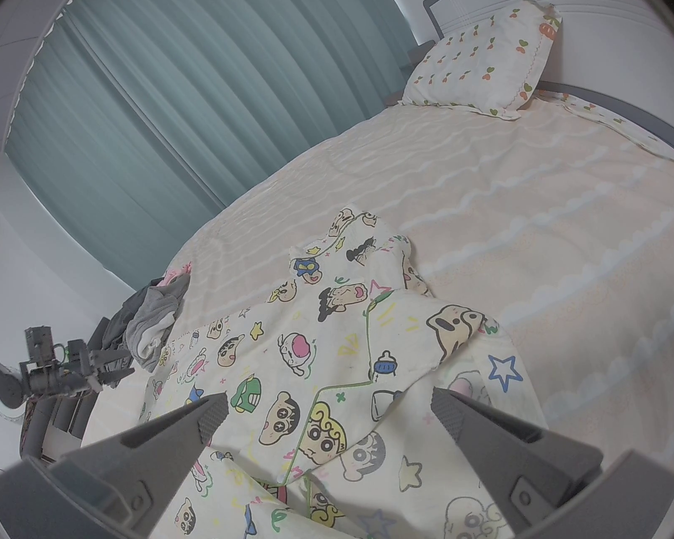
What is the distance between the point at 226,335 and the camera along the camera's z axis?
0.960 ft

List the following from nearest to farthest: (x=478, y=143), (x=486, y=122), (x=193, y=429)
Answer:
(x=193, y=429), (x=478, y=143), (x=486, y=122)

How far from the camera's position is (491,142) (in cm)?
30.8

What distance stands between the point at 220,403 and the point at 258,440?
137 millimetres

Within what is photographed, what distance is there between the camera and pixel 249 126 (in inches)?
47.18

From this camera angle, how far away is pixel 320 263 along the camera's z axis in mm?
298

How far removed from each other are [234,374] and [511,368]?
0.282 meters

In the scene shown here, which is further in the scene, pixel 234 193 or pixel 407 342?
pixel 234 193

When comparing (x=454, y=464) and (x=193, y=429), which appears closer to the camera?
(x=193, y=429)

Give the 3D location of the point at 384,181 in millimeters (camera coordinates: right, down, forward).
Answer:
(89, -164, 392)

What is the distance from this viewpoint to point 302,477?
12.5 centimetres

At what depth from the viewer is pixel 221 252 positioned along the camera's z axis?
62.2cm

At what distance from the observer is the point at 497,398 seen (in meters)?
0.108

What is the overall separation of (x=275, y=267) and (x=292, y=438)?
27.2 cm

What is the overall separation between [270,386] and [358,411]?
0.354 ft

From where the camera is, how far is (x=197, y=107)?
3.427ft

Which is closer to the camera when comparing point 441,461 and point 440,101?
point 441,461

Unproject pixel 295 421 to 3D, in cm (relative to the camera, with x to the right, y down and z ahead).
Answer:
(-3.6, 13.6, 16.6)

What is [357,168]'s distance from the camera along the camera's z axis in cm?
51.4

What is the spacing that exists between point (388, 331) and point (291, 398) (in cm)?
11.6

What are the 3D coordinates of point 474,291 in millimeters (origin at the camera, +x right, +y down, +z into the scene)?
(120, 17, 172)

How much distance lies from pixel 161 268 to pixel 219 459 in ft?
7.564

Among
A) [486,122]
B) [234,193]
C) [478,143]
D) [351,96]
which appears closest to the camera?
[478,143]
